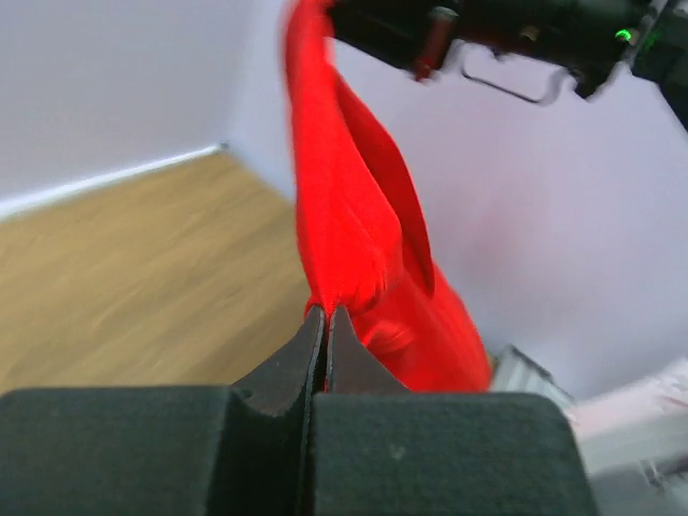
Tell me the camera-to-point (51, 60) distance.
Its depth is about 0.549m.
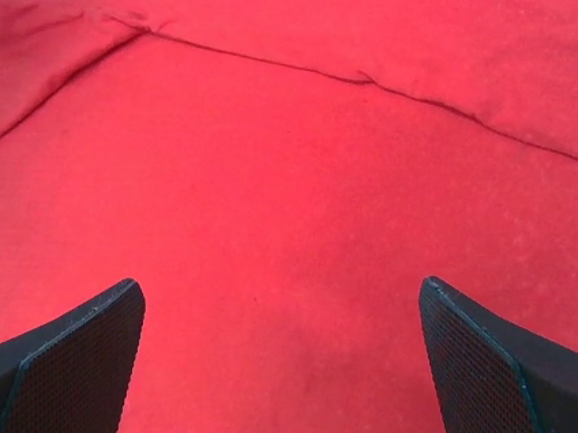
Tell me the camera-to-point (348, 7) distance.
Its depth is about 0.310m.
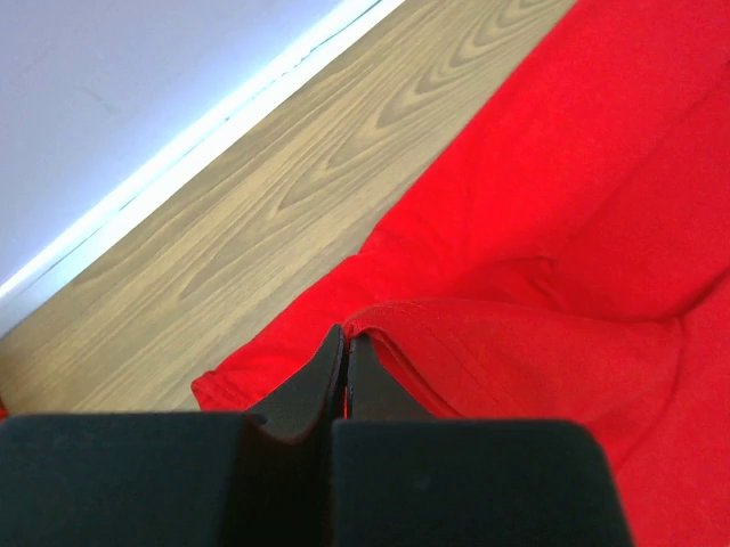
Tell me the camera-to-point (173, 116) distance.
Its depth is about 0.324m.
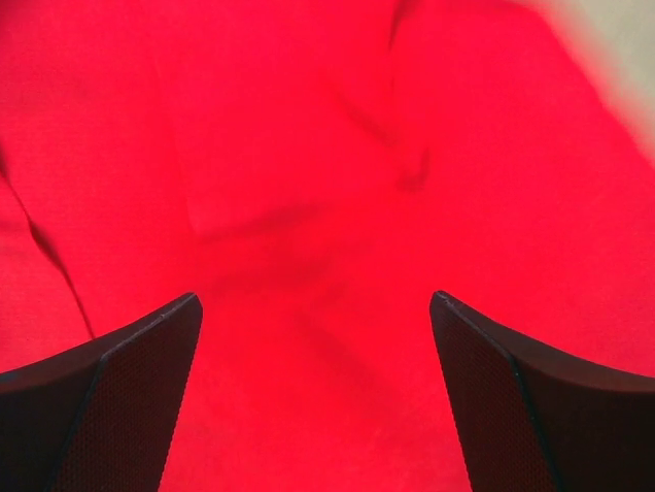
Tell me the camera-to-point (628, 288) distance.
Its depth is about 0.256m.
